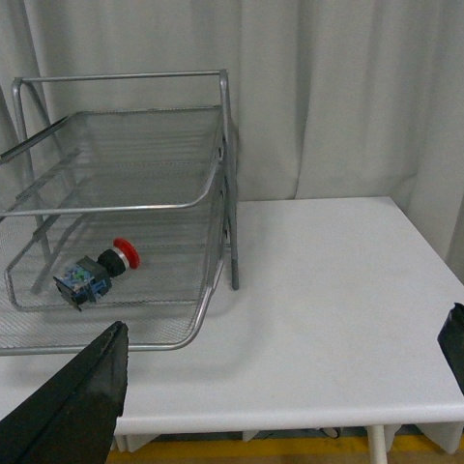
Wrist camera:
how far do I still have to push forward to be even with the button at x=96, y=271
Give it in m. Roughly 0.229 m.
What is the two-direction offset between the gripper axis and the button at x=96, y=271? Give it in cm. The gripper should go 14.7 cm left and 14.5 cm down.
